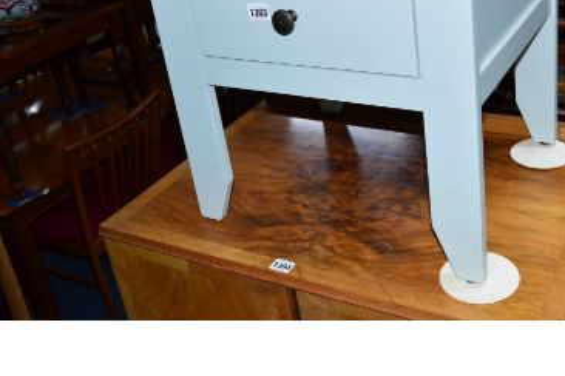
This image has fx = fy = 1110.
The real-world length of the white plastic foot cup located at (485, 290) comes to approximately 0.1 metres.
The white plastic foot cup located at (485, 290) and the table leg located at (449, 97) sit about 0.3 metres from each other.
